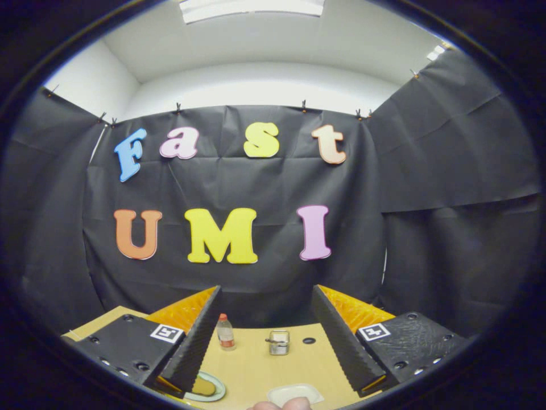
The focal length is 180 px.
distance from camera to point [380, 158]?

93.3 centimeters

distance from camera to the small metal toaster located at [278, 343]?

46.8 centimeters

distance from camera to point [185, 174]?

89.3 centimeters

